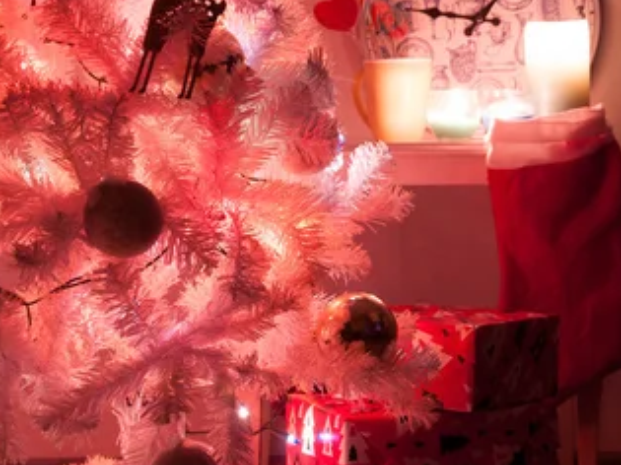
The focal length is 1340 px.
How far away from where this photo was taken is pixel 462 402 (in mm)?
1996

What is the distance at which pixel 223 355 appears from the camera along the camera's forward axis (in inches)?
71.3

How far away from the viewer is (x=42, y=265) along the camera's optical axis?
5.66ft

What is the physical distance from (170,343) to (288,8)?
52cm

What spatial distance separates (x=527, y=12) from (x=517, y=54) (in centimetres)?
9

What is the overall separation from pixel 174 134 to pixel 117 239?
0.75 feet

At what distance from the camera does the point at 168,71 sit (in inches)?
71.4

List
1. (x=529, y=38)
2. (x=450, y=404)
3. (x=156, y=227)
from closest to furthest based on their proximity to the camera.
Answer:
(x=156, y=227)
(x=450, y=404)
(x=529, y=38)

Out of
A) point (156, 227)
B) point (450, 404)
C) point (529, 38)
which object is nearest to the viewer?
point (156, 227)

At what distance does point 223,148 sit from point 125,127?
0.14 m

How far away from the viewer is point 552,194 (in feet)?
8.02

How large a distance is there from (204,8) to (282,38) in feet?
0.54

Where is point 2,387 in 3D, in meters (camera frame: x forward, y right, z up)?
(1.82, -0.42, -0.21)

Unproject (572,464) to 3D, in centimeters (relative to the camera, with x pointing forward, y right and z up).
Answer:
(288, 57, -50)

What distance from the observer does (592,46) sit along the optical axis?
9.22ft

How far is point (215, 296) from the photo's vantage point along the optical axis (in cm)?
183

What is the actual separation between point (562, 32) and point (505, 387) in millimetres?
784

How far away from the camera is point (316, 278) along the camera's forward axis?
1869 mm

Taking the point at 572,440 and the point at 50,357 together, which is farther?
the point at 572,440

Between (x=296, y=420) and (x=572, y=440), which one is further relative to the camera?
(x=572, y=440)

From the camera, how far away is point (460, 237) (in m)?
2.89

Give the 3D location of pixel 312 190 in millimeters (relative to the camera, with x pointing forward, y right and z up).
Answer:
(1921, 3, 61)
